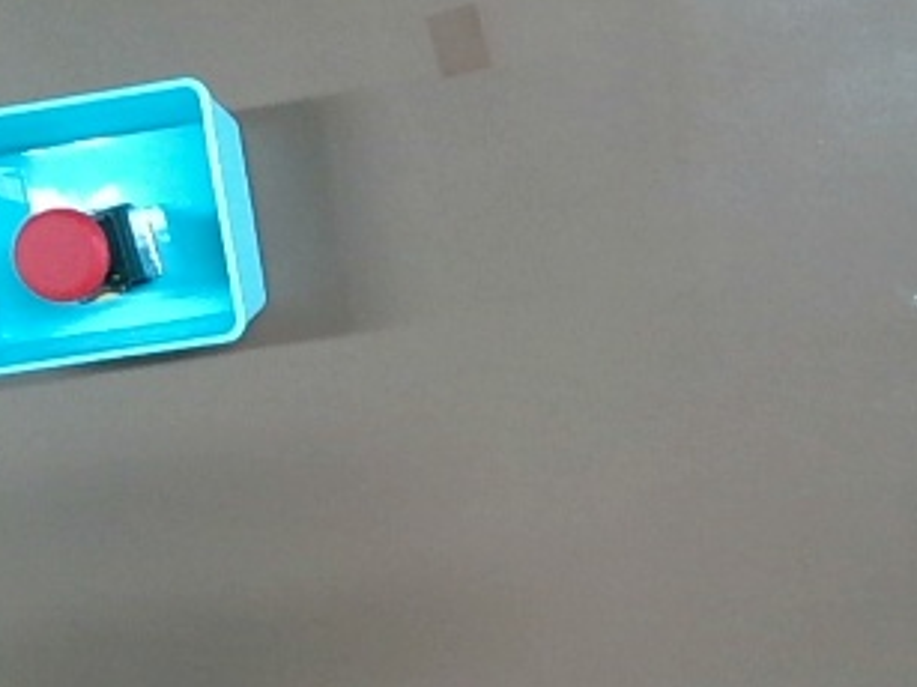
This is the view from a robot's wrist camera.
Query: Any idea how wide the red button at (64, 261) is, in meters? A rough figure will do.
Result: 0.04 meters
